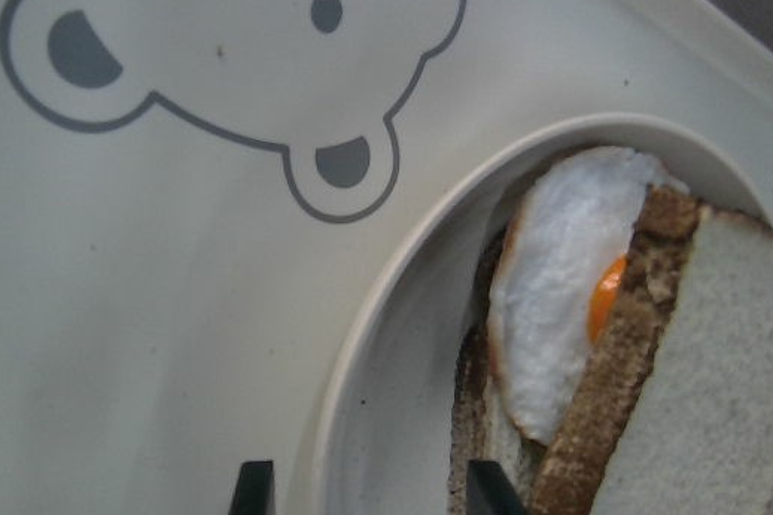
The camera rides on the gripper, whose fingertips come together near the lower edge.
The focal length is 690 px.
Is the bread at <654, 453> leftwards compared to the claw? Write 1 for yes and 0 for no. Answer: 0
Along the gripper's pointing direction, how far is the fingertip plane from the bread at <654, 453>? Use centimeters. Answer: 4.2 cm
